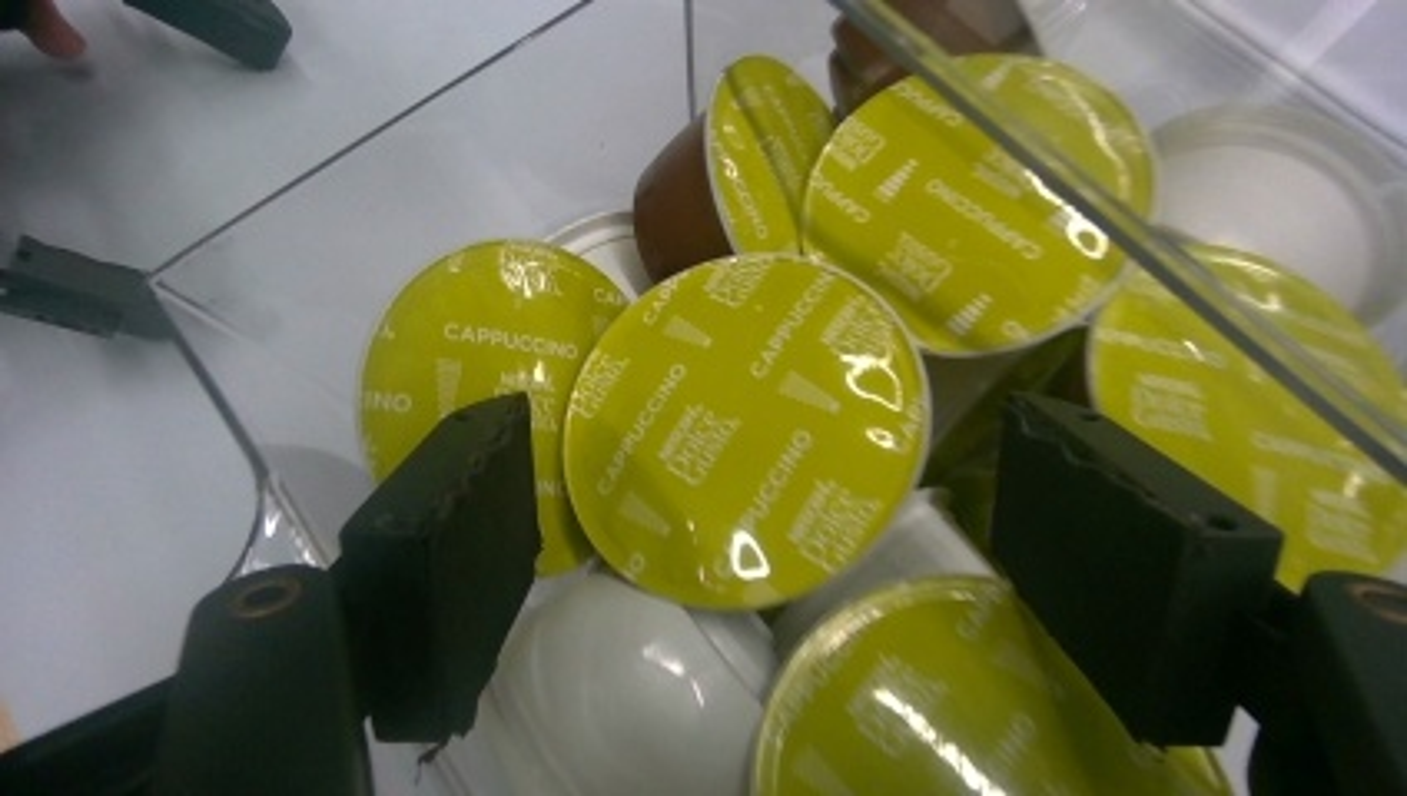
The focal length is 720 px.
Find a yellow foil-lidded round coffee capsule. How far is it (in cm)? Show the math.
Pixel: (748, 409)
Edge pixels: (611, 564), (876, 299)
Apparent span = sqrt((876 - 611)^2 + (564 - 299)^2) = 375 px
Real span ≈ 5.2 cm
Distance from the camera = focal length * real span / apparent span = 720 * 5.2 / 375 = 10.0 cm
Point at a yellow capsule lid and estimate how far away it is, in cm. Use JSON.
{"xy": [930, 213], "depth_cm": 11.7}
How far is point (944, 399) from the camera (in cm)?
13.1
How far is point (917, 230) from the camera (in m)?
0.117
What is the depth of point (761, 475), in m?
0.095
